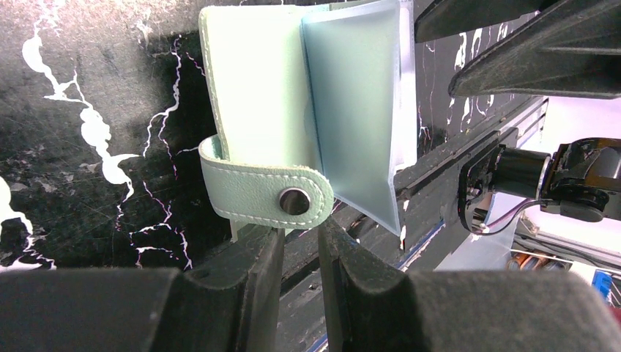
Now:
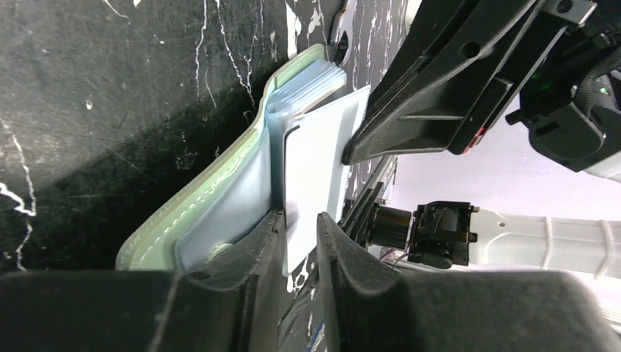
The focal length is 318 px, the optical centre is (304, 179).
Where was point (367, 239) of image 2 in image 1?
[486, 182]
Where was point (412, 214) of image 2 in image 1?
[551, 156]
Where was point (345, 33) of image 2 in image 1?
out of view
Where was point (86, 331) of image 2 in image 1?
on the gripper
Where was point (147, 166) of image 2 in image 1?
moved
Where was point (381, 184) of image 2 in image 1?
[513, 130]
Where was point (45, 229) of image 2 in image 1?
moved
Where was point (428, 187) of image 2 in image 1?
hidden
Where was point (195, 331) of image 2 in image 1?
on the gripper
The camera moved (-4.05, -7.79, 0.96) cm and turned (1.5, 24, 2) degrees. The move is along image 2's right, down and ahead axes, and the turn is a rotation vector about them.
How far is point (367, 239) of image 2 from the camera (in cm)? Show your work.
Same point in image 1: (486, 182)
Lens distortion: small
Without the rotation = (486, 182) rotated by (-1.5, -24, -2) degrees = (336, 186)
Parallax in y = 186 - 239 = -53 px
Pixels from centre = 186 - 179 = 7 px
Depth = (focal length · move down - pixels from centre · move ahead) / parallax = (318 · (-7.79) - 7 · 0.96) / (-53) = (-2477.22 - 6.72) / (-53) = -2483.94 / (-53) = 46.9 cm
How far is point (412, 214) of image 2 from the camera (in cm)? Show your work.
Same point in image 1: (551, 156)
Lens distortion: small
Without the rotation = (551, 156) rotated by (-1.5, -24, -2) degrees = (382, 163)
Parallax in y = 163 - 214 = -51 px
Pixels from centre = 163 - 179 = -16 px
Depth = (focal length · move down - pixels from centre · move ahead) / parallax = (318 · (-7.79) - (-16) · 0.96) / (-51) = (-2477.22 - (-15.36)) / (-51) = -2461.86 / (-51) = 48.3 cm
